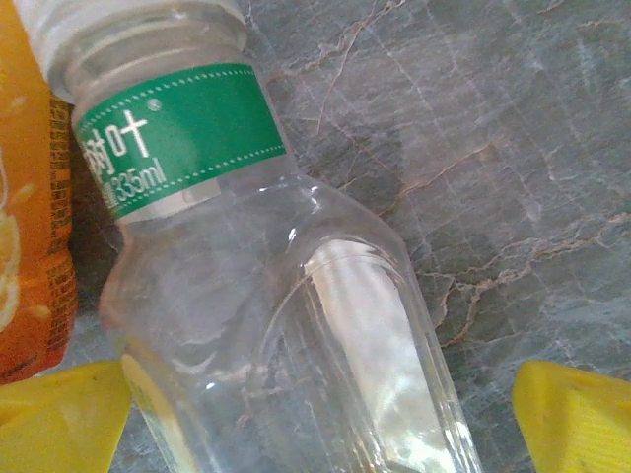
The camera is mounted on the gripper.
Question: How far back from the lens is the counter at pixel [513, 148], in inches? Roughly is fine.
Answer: 4in

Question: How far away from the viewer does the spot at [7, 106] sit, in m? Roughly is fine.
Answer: 0.09m

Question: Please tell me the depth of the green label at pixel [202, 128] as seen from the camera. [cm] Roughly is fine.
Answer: 8cm

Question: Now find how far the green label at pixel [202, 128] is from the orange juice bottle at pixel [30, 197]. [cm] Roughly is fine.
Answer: 5cm

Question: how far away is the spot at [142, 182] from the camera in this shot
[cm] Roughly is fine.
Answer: 8cm

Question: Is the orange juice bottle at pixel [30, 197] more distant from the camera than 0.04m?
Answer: Yes

